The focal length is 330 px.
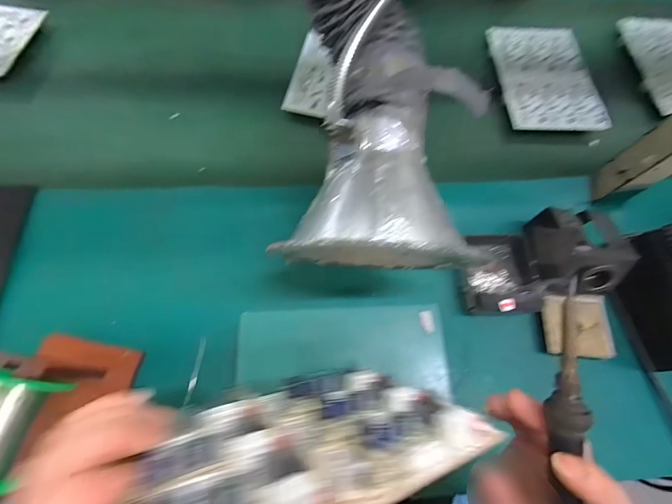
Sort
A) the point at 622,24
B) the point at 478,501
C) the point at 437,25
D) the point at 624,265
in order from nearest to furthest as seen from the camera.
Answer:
the point at 478,501 < the point at 624,265 < the point at 622,24 < the point at 437,25

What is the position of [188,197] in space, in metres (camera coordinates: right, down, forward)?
(-0.213, -0.079, 0.470)

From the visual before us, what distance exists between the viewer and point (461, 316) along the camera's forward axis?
1.252ft

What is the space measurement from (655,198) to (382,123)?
547 mm

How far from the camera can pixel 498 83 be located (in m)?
0.503

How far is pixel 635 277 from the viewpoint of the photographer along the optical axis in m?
0.369

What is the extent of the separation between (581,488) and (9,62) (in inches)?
30.03

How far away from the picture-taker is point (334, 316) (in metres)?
0.372

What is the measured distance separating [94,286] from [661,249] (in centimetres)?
63.8

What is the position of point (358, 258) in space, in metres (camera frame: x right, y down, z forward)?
(0.024, 0.007, 0.343)

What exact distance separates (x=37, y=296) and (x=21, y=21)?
16.91 inches

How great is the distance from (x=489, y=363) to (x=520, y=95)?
38.8 centimetres

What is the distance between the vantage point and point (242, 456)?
0.157 meters

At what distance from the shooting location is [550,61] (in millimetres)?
517

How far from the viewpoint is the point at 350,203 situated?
0.847ft

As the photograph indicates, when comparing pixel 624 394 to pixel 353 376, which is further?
pixel 624 394

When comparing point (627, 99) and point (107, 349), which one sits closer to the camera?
point (107, 349)

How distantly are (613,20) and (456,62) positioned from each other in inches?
10.38

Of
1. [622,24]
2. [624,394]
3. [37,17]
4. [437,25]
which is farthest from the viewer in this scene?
[437,25]

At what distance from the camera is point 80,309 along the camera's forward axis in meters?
0.389

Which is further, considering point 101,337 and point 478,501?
point 101,337

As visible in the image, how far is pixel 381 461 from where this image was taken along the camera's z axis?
16.7 centimetres

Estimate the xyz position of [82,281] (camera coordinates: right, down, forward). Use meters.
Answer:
(-0.309, 0.036, 0.398)
